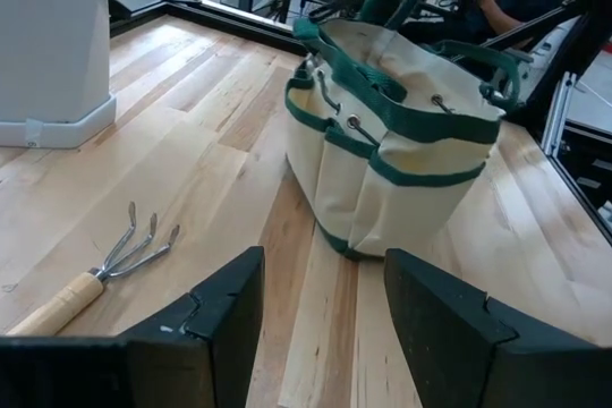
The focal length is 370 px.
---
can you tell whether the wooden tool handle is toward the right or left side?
Left
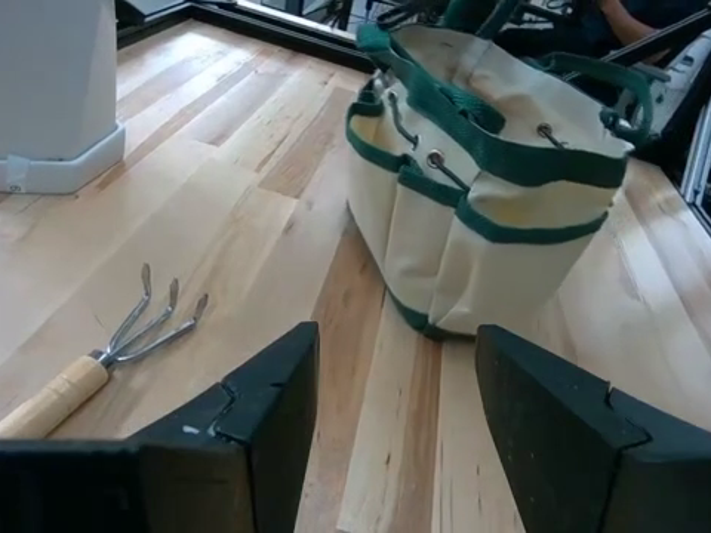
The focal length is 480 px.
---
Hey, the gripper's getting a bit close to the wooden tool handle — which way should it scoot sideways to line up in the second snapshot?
Left
